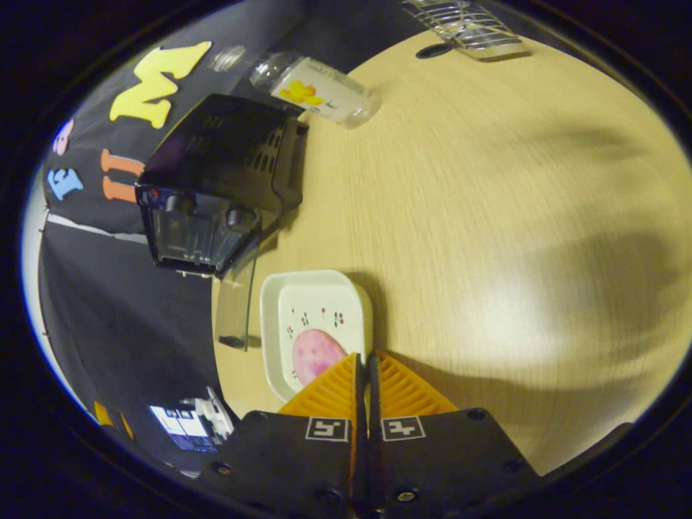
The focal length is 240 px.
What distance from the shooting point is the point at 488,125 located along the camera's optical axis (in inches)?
4.20

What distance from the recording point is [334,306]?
0.178m

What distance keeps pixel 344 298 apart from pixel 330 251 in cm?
6.2

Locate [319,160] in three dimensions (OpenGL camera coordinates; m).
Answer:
(-0.036, 0.144, -0.272)

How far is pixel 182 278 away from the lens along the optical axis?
29.48 inches

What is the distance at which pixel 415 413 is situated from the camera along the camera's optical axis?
2.89 inches

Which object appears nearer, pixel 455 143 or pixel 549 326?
pixel 549 326

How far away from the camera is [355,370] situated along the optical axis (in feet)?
0.379

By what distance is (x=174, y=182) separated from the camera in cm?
17.7

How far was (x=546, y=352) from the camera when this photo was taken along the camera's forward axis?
0.069m

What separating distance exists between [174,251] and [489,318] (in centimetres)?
50.7

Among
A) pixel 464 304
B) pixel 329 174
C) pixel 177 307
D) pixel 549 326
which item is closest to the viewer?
pixel 549 326

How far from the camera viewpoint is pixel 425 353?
0.123 meters

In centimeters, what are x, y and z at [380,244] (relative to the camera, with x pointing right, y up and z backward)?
(2.5, 1.2, -16.8)

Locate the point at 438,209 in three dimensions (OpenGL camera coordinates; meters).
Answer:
(0.058, 0.036, -0.134)

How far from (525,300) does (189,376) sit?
4.631 ft

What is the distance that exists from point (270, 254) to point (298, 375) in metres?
0.206

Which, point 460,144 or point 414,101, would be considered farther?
point 414,101

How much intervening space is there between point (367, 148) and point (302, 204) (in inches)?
4.63

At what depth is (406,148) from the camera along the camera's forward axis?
0.161 meters

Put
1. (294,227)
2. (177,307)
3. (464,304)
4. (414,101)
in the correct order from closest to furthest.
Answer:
1. (464,304)
2. (414,101)
3. (294,227)
4. (177,307)

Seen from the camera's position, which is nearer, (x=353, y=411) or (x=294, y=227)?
(x=353, y=411)

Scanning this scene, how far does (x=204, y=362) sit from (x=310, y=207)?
49.44 inches
